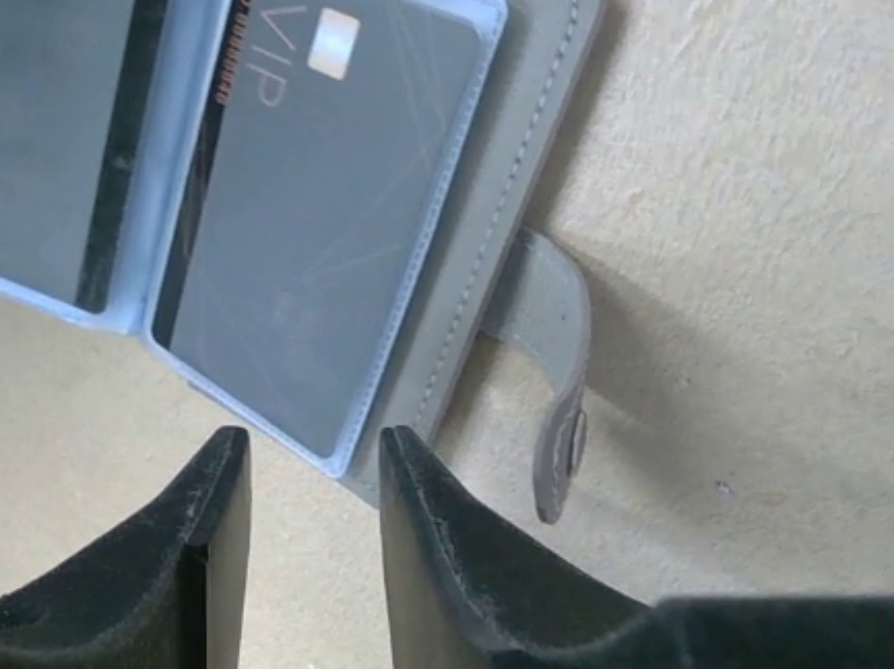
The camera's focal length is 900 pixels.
Which way does the card holder located at (x=224, y=83) travel if it's shoved outward, away from the photo's middle, left or right?
left
Suppose two grippers wait at opposite side edges of the image. Which one, left or right, has the longer reach to the card holder located at (x=224, y=83)?
right
